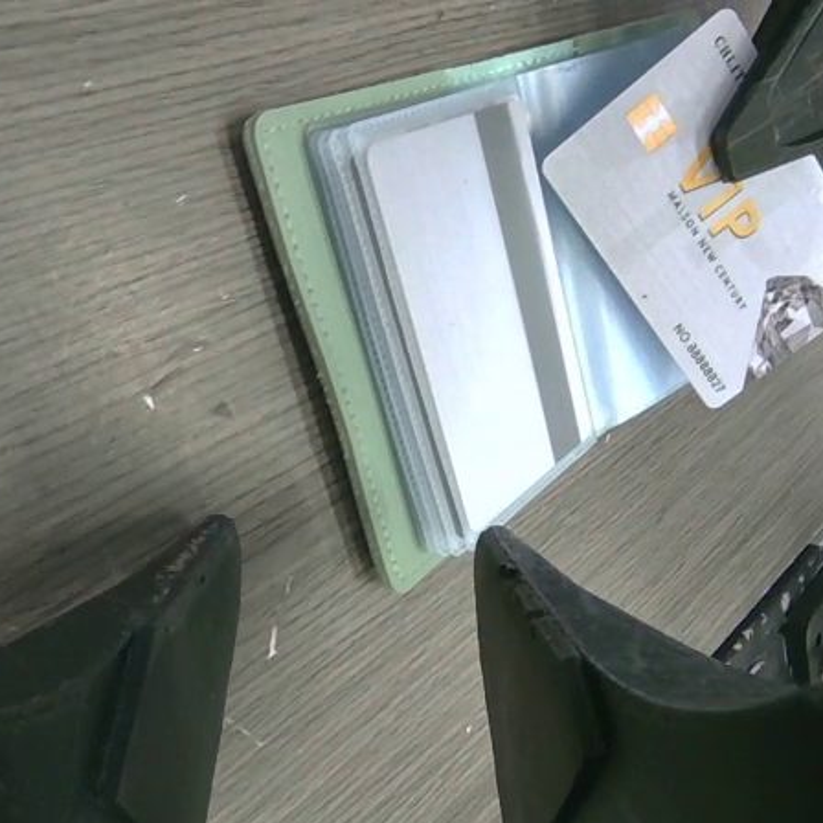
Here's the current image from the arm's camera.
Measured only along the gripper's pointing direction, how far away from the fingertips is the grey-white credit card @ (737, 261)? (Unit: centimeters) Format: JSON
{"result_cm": 8.2}

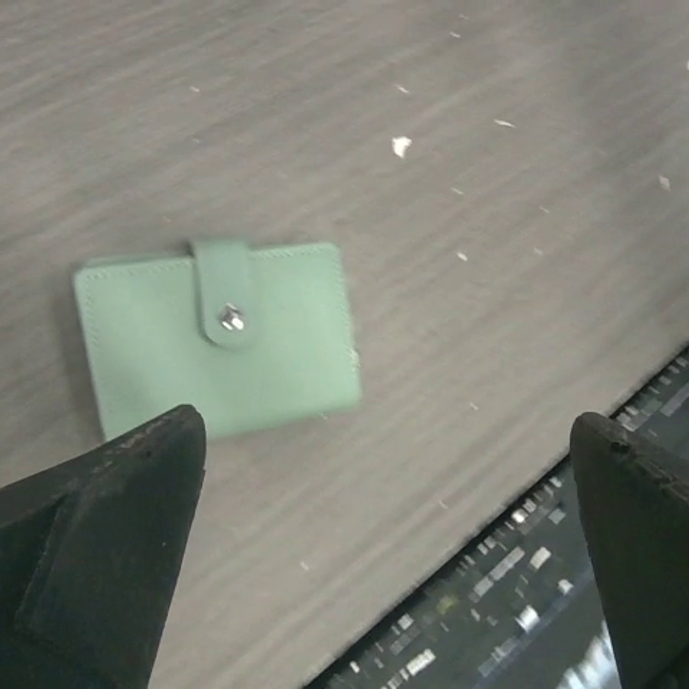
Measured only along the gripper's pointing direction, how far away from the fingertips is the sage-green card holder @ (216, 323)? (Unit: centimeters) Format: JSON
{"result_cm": 8.0}

